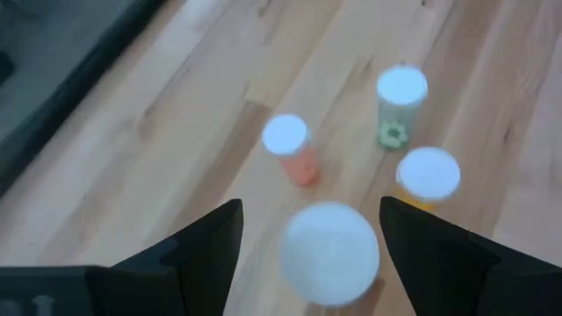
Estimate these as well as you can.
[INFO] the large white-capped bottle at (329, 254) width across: 1.8 inches
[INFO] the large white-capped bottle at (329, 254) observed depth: 5.0 inches
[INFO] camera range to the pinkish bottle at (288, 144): 6.3 inches
